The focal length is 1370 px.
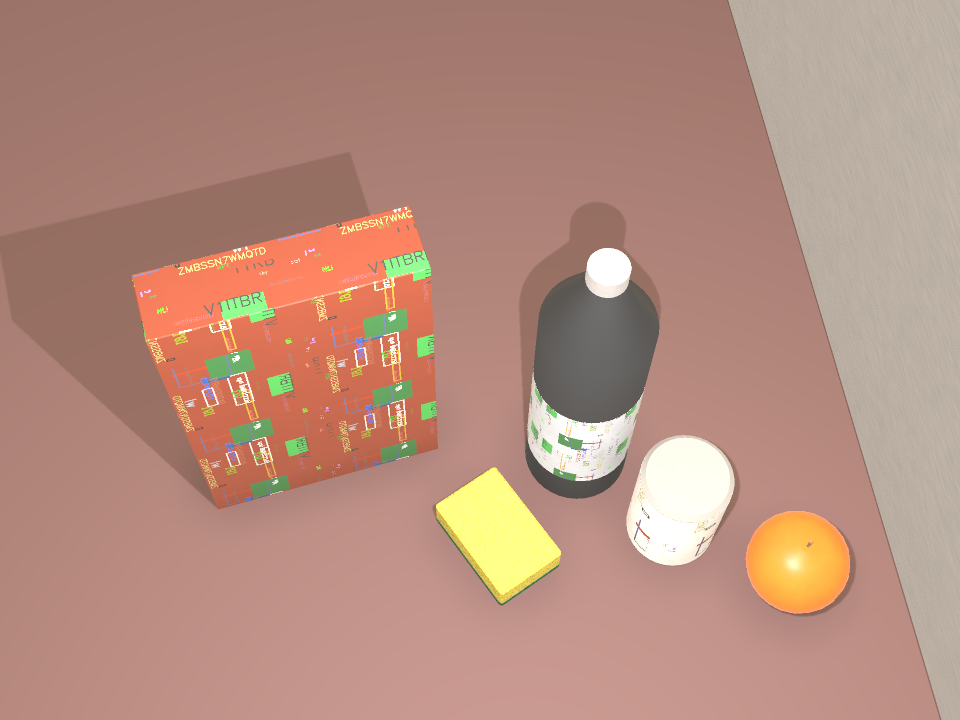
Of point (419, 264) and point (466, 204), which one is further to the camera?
point (466, 204)

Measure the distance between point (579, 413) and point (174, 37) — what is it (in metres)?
0.658

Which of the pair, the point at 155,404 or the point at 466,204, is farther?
the point at 466,204

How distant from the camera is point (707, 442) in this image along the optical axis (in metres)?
1.085

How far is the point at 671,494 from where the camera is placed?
3.487 feet

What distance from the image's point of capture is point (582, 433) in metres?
1.058

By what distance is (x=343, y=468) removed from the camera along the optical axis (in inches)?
46.19

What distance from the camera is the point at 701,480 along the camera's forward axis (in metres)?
1.069

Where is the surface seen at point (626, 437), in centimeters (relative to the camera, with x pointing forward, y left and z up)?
(110.1, -11.8, -6.2)

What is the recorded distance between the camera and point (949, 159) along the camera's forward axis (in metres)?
1.491

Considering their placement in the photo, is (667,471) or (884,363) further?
(884,363)

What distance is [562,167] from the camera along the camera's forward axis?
4.389 ft

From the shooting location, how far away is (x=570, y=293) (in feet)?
3.145

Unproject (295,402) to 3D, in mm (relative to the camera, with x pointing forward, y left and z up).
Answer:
(1040, 140, -32)

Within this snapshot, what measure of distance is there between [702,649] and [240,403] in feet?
1.399

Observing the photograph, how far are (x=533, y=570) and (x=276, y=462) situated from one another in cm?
22.8

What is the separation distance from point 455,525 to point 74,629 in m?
0.323
